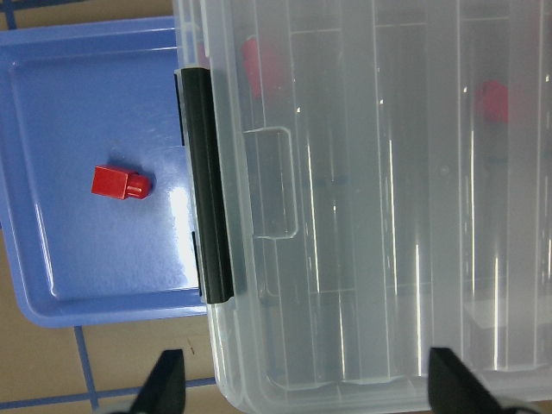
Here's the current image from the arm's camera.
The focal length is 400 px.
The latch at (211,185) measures 2 centimeters across.
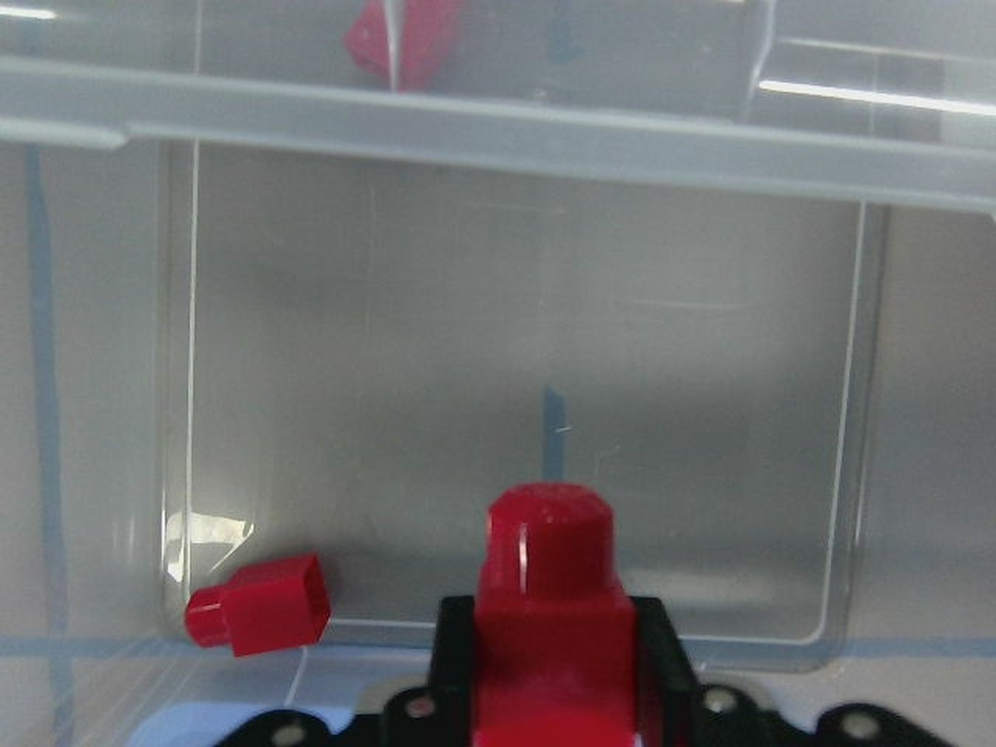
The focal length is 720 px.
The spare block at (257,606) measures 4 centimeters across.
